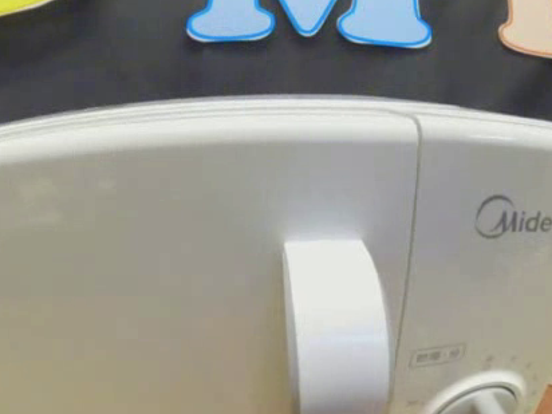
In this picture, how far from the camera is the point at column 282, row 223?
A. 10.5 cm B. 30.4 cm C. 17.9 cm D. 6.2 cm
A. 10.5 cm
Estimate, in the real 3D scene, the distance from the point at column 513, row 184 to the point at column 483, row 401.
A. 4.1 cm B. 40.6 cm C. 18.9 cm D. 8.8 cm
D. 8.8 cm
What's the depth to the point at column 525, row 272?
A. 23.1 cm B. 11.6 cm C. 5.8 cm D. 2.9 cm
B. 11.6 cm
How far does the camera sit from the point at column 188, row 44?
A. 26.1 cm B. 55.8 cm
B. 55.8 cm
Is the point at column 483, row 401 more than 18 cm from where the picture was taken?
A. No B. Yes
A. No
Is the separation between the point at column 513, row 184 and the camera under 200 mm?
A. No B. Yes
B. Yes
